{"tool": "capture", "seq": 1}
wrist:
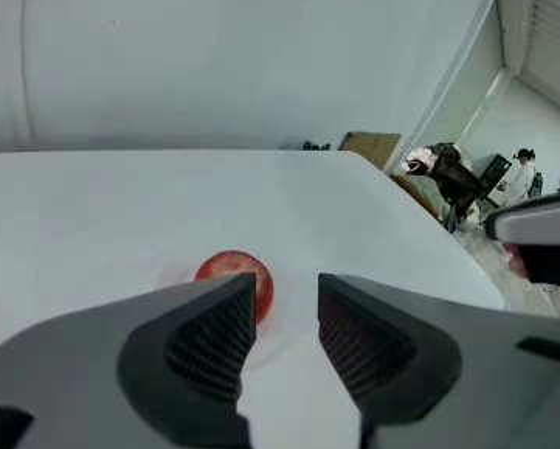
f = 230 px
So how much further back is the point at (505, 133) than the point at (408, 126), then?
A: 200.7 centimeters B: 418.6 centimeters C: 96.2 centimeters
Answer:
A
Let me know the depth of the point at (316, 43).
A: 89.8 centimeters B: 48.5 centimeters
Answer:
B
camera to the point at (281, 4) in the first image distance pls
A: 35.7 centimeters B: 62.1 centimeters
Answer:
A
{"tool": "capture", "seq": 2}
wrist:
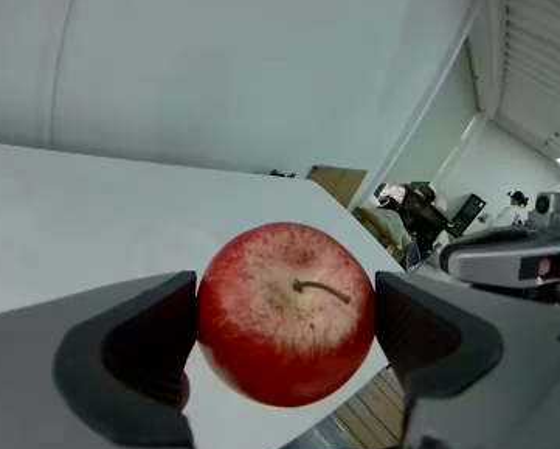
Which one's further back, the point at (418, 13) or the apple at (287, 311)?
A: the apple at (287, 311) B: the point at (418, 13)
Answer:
B
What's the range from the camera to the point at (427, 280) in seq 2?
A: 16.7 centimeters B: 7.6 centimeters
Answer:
B
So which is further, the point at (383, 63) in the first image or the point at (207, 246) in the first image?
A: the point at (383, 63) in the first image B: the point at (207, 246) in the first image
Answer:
A
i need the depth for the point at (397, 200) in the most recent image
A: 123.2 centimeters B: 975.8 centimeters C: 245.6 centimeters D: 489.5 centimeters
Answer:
C
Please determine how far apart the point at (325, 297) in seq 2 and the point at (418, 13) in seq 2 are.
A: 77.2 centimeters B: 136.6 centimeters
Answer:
B
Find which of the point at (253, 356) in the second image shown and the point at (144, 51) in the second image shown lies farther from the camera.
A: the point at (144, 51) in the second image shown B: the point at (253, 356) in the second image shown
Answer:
A
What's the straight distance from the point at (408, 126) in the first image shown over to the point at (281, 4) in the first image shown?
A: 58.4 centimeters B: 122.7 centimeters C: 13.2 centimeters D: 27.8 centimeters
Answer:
B
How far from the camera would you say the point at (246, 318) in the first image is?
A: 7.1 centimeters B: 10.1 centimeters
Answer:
B
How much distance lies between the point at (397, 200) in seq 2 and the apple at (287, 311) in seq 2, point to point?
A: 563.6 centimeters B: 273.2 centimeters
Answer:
B
